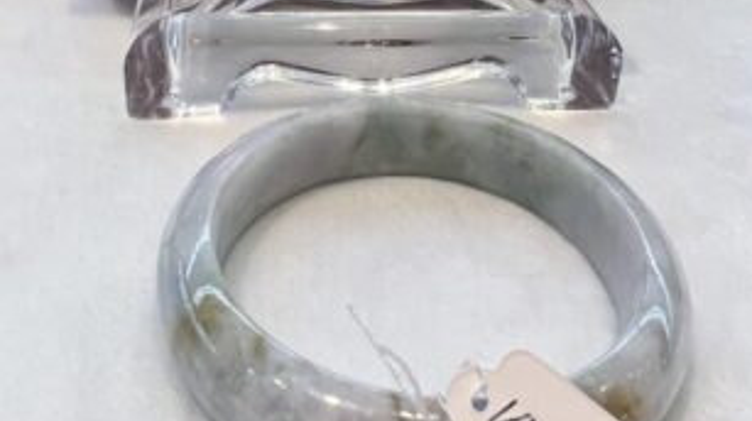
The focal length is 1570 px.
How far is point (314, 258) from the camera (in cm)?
23.6
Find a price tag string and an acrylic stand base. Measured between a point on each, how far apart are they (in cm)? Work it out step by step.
Price tag string: pixel (424, 412), depth ≈ 19.2 cm
Acrylic stand base: pixel (361, 40), depth ≈ 27.8 cm
Gap across the image ≈ 5.1 cm
Depth gap = 27.8 − 19.2 = 8.6 cm
Total distance = √(gap across the image² + depth gap²) = √(5.1² + 8.6²) = 10.0 cm
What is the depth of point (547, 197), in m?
0.24
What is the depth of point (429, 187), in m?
0.25
